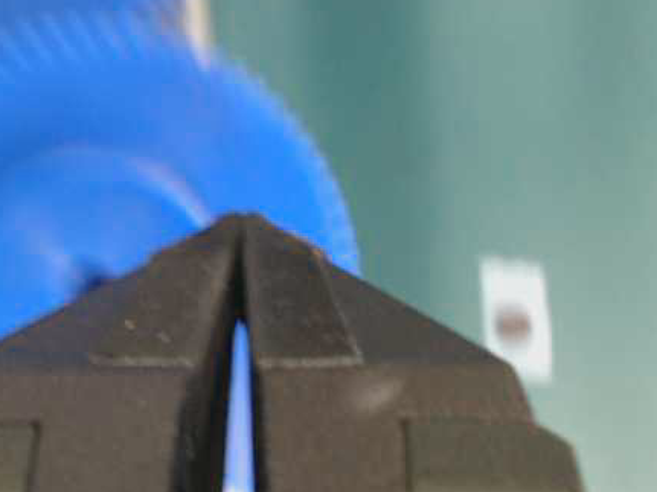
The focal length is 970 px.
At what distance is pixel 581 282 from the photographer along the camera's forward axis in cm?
31.3

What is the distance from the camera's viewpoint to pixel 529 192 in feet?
1.027

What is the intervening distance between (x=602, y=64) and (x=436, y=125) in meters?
0.056

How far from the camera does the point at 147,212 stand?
0.259 meters

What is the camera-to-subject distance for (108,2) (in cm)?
26.3

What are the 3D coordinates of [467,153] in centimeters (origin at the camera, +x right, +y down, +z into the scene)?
(4.4, -3.0, 31.3)

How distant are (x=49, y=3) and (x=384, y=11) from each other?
10.8 cm

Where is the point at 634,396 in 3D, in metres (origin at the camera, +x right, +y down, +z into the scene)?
(0.096, 0.047, 0.312)

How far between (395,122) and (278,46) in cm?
4.6

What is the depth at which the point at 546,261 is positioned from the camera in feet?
1.027

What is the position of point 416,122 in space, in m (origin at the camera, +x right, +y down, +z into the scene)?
(0.028, -0.040, 0.313)

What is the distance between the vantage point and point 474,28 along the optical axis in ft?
1.027

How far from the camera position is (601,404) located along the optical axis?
312 millimetres

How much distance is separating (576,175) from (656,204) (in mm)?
26

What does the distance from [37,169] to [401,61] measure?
0.123m

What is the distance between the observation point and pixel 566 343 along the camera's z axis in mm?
313

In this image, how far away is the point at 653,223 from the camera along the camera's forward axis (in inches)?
12.33

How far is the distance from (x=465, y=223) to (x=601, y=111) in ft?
0.183
